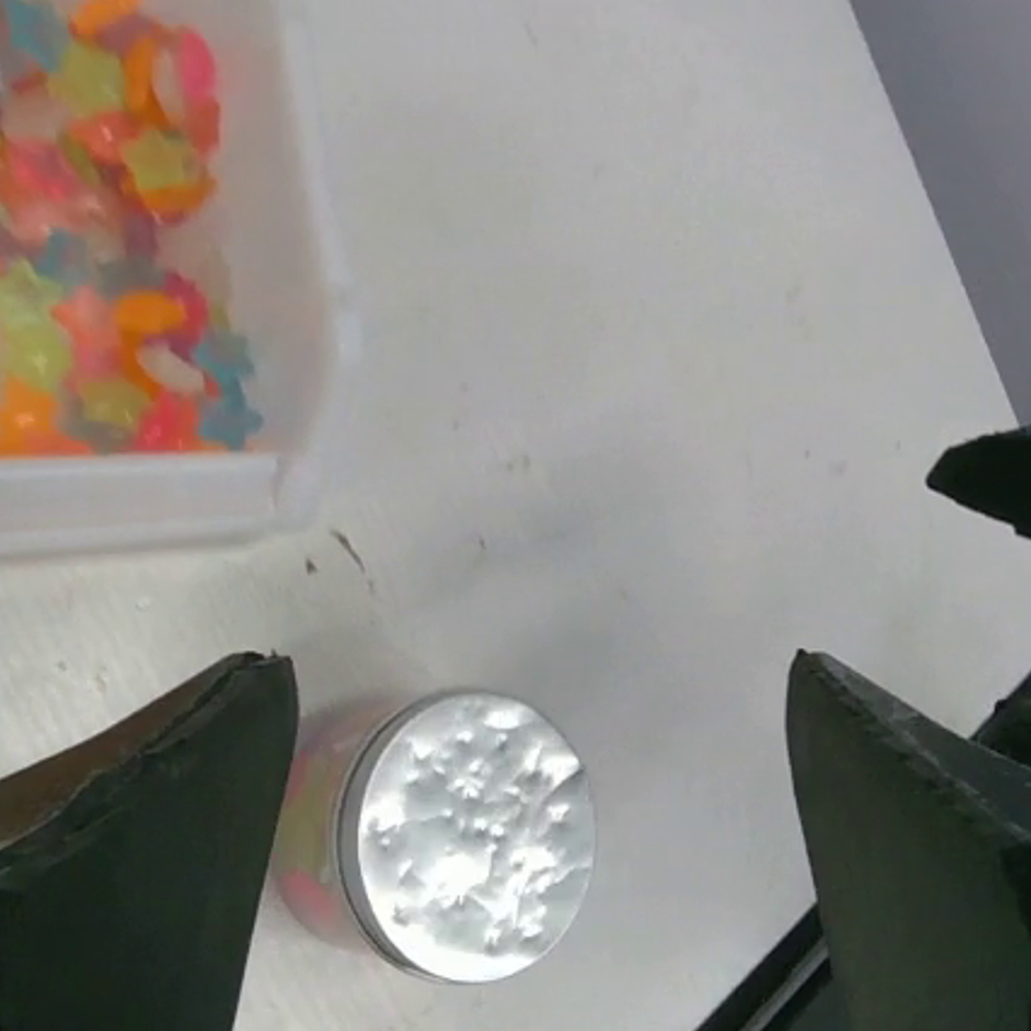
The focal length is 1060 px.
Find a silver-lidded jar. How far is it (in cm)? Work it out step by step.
Pixel: (436, 838)
Endpoints: (408, 968), (471, 692)
Apparent size = √((471 − 408)² + (968 − 692)²) = 283 px
Real size ≈ 7.8 cm
Depth = focal length × real size / apparent size = 1060 × 7.8 / 283 = 29.2 cm
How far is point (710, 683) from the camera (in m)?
0.468
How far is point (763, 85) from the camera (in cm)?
59.9
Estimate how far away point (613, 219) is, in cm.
49.6
